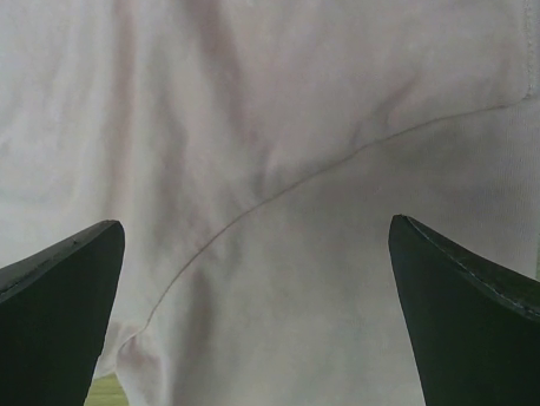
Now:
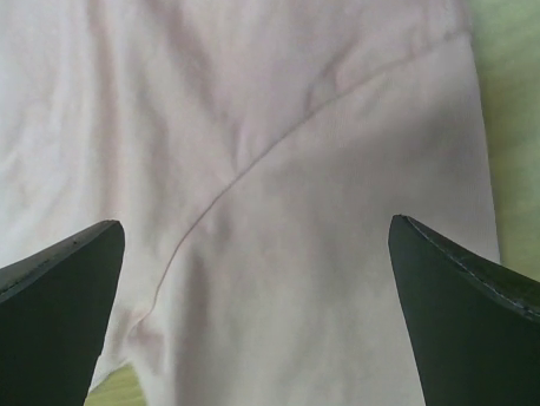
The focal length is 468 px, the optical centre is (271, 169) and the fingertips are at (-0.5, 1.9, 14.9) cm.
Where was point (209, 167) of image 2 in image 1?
[228, 188]
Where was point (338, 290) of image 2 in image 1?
[353, 335]
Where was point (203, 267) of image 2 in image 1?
[208, 292]
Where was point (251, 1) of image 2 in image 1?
[302, 17]
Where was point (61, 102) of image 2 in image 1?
[64, 89]
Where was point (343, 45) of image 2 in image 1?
[402, 84]
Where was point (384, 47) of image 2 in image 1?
[449, 96]
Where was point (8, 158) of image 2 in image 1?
out of view
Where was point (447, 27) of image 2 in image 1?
[527, 91]
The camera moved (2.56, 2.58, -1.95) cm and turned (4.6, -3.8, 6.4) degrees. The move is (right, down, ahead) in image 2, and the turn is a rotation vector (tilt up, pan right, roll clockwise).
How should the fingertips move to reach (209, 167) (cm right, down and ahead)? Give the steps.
Same point in image 1: (228, 188)
Lens distortion: small
Without the rotation = (228, 188) rotated by (-4.6, 3.8, -6.4) degrees = (263, 229)
Parallax in y = 229 - 167 = 62 px
Pixels from centre = 229 - 169 = 60 px
Depth = (focal length * move down - pixels from centre * move ahead) / parallax = (468 * 2.58 - 60 * (-1.95)) / 62 = (1207.44 - (-117)) / 62 = 1324.44 / 62 = 21.4 cm
Right of the camera = (x - centre x) * depth / focal length = (209 - 271) * 21.4 / 468 = -2.8 cm
Down from the camera = (y - centre y) * depth / focal length = (167 - 169) * 21.4 / 468 = -0.1 cm
From the fingertips = (right, down, depth) - fingertips = (-2.8, -0.1, 21.4) - (-0.5, 1.9, 14.9) = (-2.3, -2.0, 6.5) cm
Is that point where the fingertips would close? no
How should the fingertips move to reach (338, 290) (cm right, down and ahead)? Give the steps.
Same point in image 1: (353, 335)
Lens distortion: small
Without the rotation = (353, 335) rotated by (-4.6, 3.8, -6.4) degrees = (410, 369)
Parallax in y = 369 - 290 = 79 px
Pixels from centre = 369 - 169 = 200 px
Depth = (focal length * move down - pixels from centre * move ahead) / parallax = (468 * 2.58 - 200 * (-1.95)) / 79 = (1207.44 - (-390)) / 79 = 1597.44 / 79 = 20.2 cm
Right of the camera = (x - centre x) * depth / focal length = (338 - 271) * 20.2 / 468 = 2.9 cm
Down from the camera = (y - centre y) * depth / focal length = (290 - 169) * 20.2 / 468 = 5.2 cm
From the fingertips = (right, down, depth) - fingertips = (2.9, 5.2, 20.2) - (-0.5, 1.9, 14.9) = (3.4, 3.3, 5.3) cm
Is that point where the fingertips would close? no
